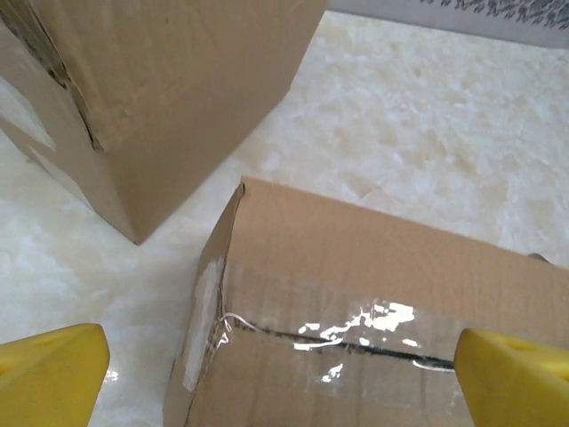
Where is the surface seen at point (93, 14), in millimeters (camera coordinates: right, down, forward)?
(-55, -60, 102)

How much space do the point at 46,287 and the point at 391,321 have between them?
0.834 feet

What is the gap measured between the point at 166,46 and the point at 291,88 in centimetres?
28.0

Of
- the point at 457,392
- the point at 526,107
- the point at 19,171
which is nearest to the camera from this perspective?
the point at 457,392

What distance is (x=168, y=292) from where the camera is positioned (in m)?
0.293

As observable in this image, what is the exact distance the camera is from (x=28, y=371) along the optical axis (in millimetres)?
66

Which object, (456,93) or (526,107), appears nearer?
(456,93)

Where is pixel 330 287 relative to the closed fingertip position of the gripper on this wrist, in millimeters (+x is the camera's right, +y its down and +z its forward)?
(23, -1, 67)

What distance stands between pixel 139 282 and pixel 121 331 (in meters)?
0.040

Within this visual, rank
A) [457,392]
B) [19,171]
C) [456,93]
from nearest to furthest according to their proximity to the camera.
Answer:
[457,392], [19,171], [456,93]

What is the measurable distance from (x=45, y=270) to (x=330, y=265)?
0.763 ft

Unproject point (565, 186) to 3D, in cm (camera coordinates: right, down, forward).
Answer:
(41.3, -4.3, 49.7)

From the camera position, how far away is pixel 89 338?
3.39 inches

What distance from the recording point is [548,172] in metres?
0.494

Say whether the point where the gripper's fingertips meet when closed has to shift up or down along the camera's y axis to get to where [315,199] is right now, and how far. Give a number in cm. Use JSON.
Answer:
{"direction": "up", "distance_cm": 4.2}

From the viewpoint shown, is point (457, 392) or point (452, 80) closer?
point (457, 392)

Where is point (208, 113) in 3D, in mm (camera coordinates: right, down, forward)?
(-42, -62, 211)

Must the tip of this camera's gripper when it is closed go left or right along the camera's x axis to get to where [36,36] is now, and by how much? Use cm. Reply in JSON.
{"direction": "left", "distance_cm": 6.7}

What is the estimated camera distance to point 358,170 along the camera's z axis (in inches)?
15.43

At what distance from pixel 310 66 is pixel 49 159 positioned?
0.989ft

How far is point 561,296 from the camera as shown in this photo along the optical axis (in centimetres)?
20.3

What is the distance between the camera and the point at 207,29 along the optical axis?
15.0 cm

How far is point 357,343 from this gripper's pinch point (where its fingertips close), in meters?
0.076

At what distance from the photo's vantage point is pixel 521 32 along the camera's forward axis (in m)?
0.550

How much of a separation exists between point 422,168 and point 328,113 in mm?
133

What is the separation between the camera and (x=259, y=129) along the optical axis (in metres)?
0.368

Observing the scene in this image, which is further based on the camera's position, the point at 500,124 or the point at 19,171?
the point at 500,124
